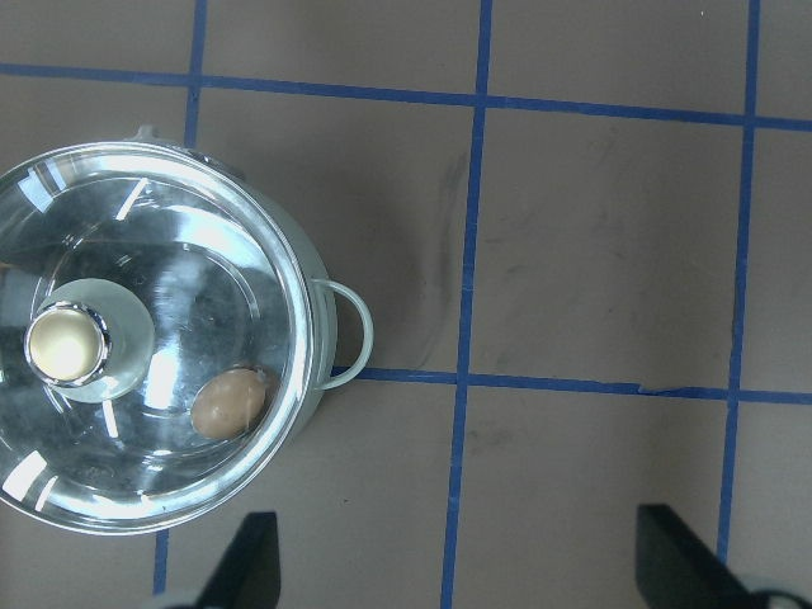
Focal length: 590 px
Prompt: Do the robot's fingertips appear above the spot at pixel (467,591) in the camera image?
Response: Yes.

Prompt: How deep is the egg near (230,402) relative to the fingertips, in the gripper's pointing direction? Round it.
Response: 24 cm.

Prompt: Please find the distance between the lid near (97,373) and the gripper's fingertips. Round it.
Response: 23 cm.

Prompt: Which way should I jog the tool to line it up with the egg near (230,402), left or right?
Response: Left.

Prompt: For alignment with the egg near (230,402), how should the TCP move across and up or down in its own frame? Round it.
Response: 14 cm to the left, then 3 cm down.

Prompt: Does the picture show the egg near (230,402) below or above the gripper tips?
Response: Above.

